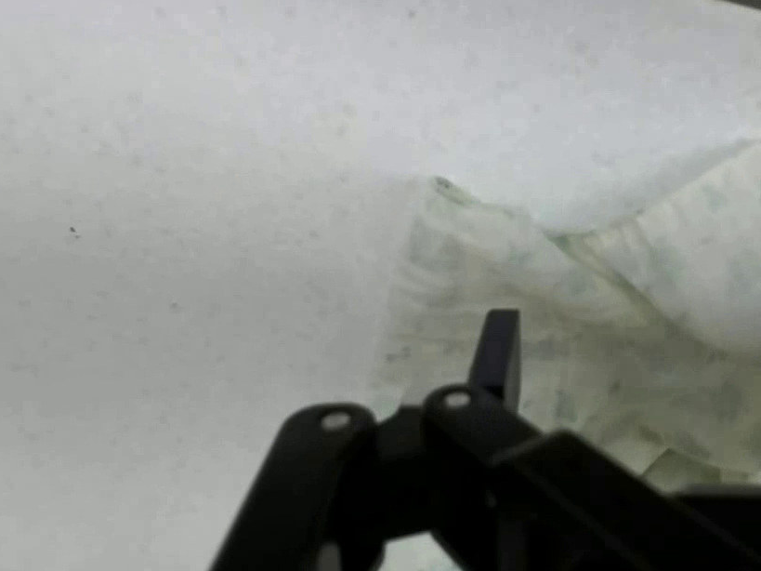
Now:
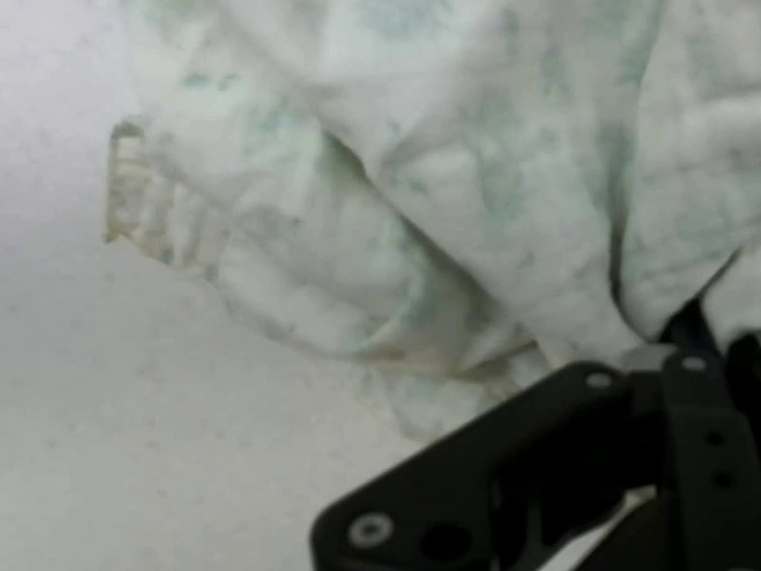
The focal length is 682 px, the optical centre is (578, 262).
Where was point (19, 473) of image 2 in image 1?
out of view
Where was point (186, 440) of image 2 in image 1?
out of view
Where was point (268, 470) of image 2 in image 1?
out of view
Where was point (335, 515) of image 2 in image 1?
on the gripper
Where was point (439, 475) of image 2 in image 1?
on the gripper
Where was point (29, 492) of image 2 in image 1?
out of view
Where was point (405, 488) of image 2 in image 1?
on the gripper
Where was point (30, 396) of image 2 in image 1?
out of view
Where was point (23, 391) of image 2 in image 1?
out of view
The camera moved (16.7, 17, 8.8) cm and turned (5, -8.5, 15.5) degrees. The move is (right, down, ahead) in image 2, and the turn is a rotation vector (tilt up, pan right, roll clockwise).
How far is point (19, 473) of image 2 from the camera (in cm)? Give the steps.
Same point in image 1: out of view, so can't triangulate
Depth by eye ≈ 24.3 cm
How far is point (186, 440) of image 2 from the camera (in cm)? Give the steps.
Same point in image 1: out of view, so can't triangulate
Depth by eye ≈ 22.6 cm
